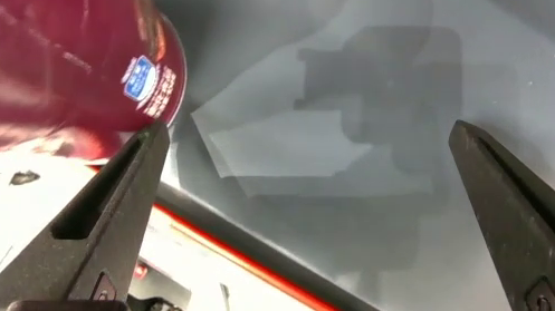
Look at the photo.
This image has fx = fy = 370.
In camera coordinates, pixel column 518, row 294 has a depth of 3.5 in.
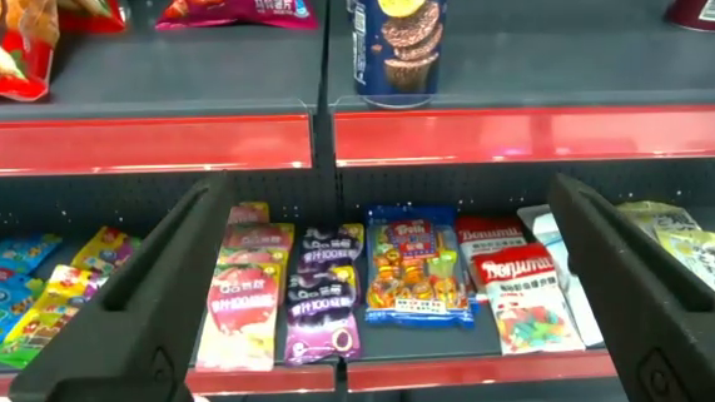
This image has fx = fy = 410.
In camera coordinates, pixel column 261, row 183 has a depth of 29.3 in.
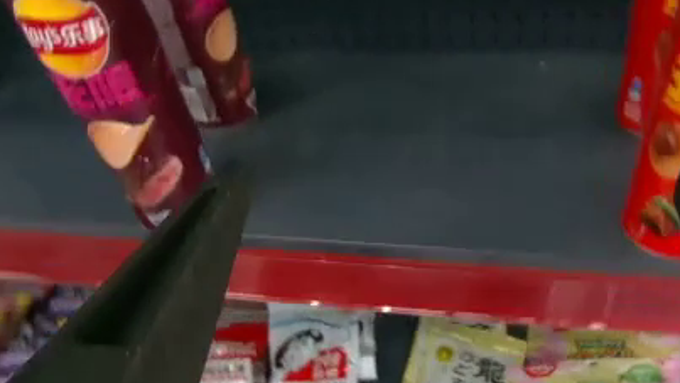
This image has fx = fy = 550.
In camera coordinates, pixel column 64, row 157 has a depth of 21.9 in.
